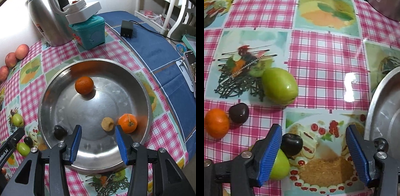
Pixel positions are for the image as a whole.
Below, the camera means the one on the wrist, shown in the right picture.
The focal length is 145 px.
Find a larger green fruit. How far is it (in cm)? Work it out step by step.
Pixel: (279, 86)
Edge pixels: (278, 67), (282, 105)
Size in pixels = √((282 - 278)² + (105 - 67)²) = 38 px
Actual size ≈ 4.5 cm
Depth = focal length × actual size / size in pixels = 145 × 4.5 / 38 = 17.2 cm
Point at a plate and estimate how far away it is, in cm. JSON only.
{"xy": [380, 92], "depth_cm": 17.5}
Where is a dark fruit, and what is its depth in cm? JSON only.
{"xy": [292, 144], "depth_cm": 15.4}
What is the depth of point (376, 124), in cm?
19.3
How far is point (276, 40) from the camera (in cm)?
21.2
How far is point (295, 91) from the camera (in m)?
0.17
